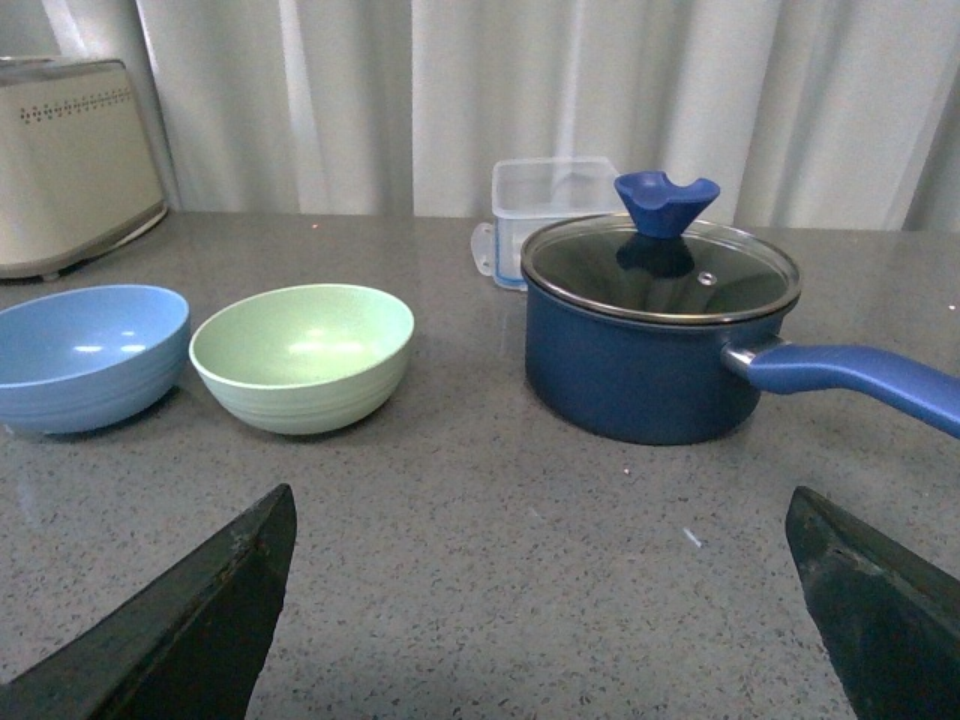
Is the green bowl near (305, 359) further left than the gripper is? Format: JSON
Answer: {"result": true}
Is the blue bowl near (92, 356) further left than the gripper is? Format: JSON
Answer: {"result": true}
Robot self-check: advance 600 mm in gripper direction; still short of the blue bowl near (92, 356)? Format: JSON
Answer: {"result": false}
